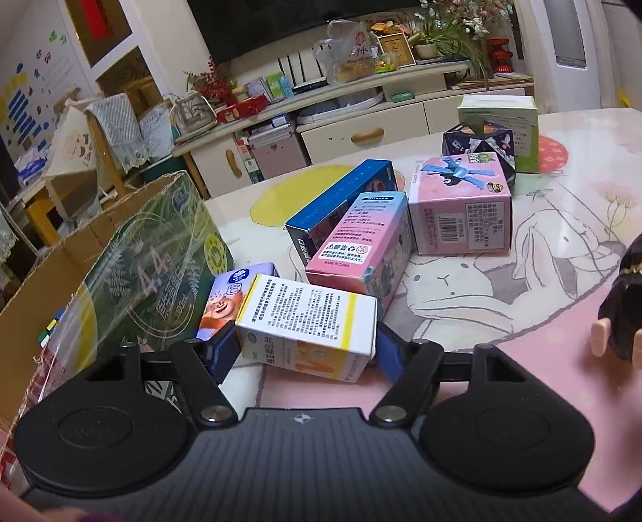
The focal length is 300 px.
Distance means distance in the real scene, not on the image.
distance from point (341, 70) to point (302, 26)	28.8 centimeters.
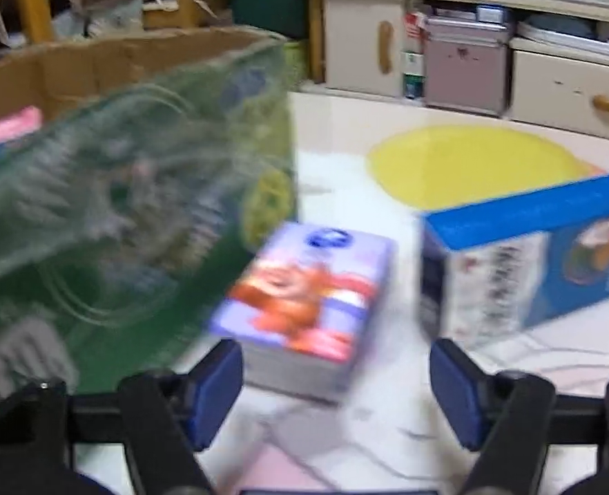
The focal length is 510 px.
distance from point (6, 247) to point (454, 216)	13.6 centimeters.
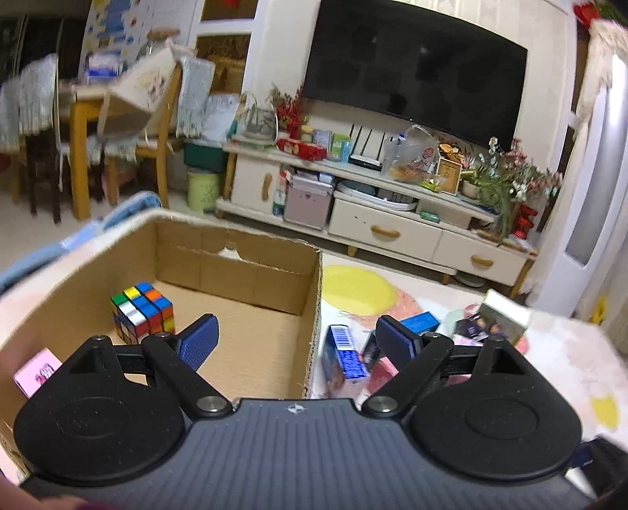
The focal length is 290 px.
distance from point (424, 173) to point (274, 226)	78.1 centimeters.
